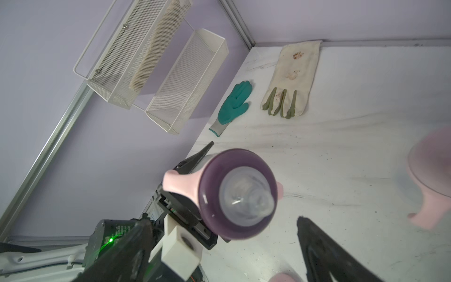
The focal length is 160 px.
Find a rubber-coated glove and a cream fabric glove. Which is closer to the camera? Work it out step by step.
Rubber-coated glove: pixel (234, 107), depth ~ 59.7 cm
Cream fabric glove: pixel (285, 98), depth ~ 47.9 cm
Compare the depths: 47.9 < 59.7
Closer to the camera: cream fabric glove
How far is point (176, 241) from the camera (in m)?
0.135
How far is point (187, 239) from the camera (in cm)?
14.8
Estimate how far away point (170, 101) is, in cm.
58.4
